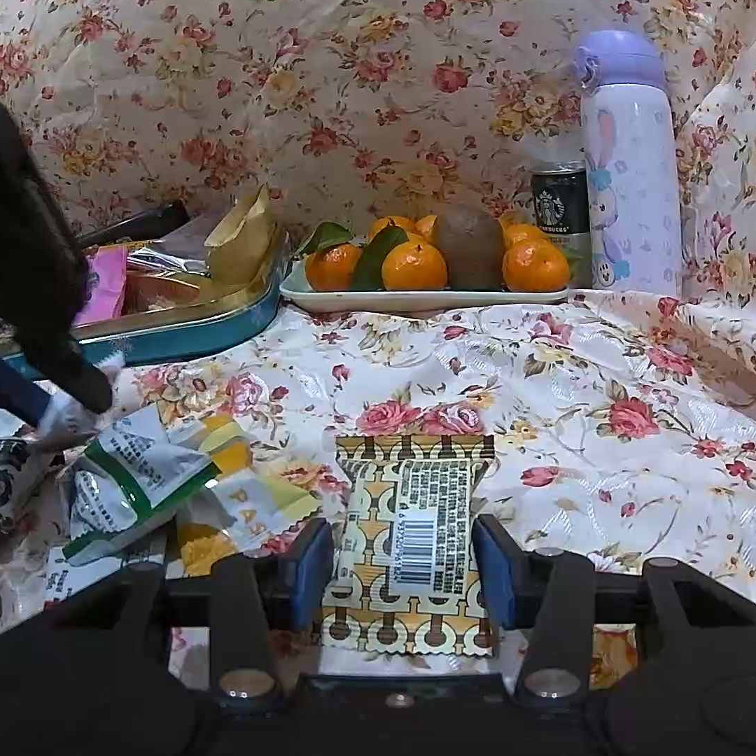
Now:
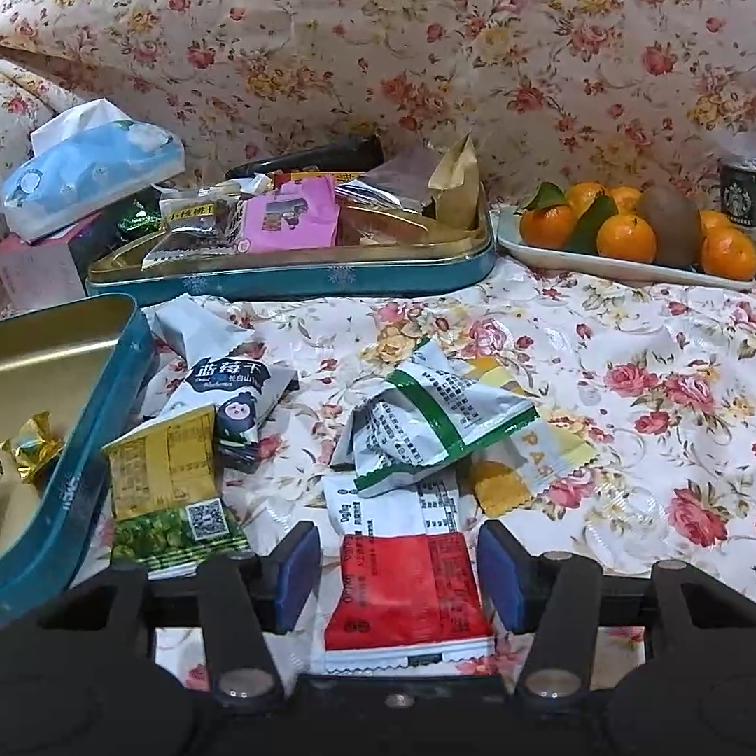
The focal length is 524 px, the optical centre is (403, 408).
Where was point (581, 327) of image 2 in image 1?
[338, 368]
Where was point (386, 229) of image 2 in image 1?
[172, 294]
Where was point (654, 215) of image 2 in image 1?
[445, 238]
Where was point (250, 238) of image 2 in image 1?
hidden
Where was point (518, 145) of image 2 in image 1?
[320, 190]
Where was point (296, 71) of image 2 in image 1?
[103, 143]
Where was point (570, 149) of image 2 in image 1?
[372, 185]
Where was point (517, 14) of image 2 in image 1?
[301, 54]
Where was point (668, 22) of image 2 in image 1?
[458, 34]
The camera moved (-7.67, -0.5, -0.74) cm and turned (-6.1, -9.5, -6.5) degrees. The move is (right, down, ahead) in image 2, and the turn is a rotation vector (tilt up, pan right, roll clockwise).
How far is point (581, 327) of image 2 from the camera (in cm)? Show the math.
In image 1: (338, 368)
Lens distortion: too large to triangulate
Estimated depth ≈ 25.5 cm
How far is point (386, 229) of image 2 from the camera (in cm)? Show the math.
In image 1: (172, 294)
Lens distortion: too large to triangulate
Estimated depth ≈ 32.4 cm
